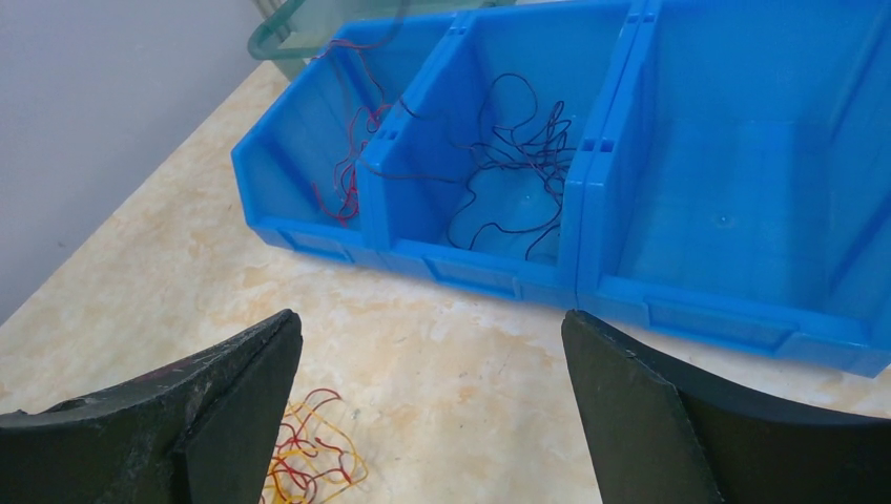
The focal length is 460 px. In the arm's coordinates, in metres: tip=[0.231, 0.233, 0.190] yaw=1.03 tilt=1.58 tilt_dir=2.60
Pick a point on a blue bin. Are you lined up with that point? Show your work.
Blue bin: at (480, 228)
Where the gripper would land if lowered straight down: (526, 470)
Offset right in the picture ≈ -0.015 m
Offset up in the picture ≈ 0.195 m
Picture right, in the arm's axes = (cos(yaw), sin(yaw)) = (cos(1.03), sin(1.03)) = (0.515, 0.857)
Picture up, in the arm's axes = (-sin(yaw), cos(yaw)) = (-0.857, 0.515)
Move = offset right · picture right + offset up · picture up = -0.015 · (0.515, 0.857) + 0.195 · (-0.857, 0.515) = (-0.175, 0.088) m
Target = tip + move = (0.231, 0.233) + (-0.175, 0.088) = (0.056, 0.321) m
Distance to move = √((-0.175)² + 0.088²) = 0.196 m
Lined up (within 0.02 m)? 0.196 ≥ 0.02, so no
